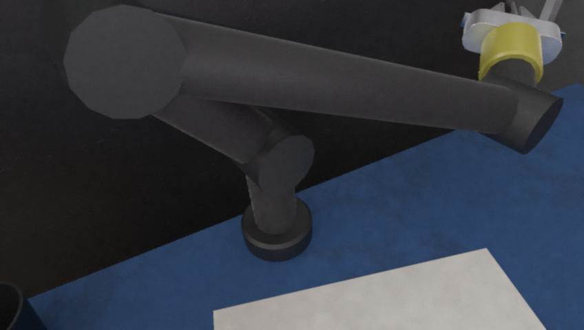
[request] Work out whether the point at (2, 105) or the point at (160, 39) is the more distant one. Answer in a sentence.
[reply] Depth comparison of the point at (2, 105) and the point at (160, 39): the farther is the point at (2, 105).
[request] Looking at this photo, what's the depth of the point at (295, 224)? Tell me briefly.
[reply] The point at (295, 224) sits 45 cm from the camera.
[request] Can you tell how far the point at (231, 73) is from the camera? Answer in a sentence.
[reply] The camera sees the point at (231, 73) at a depth of 25 cm.
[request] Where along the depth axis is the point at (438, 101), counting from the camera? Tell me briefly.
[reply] The depth of the point at (438, 101) is 33 cm.
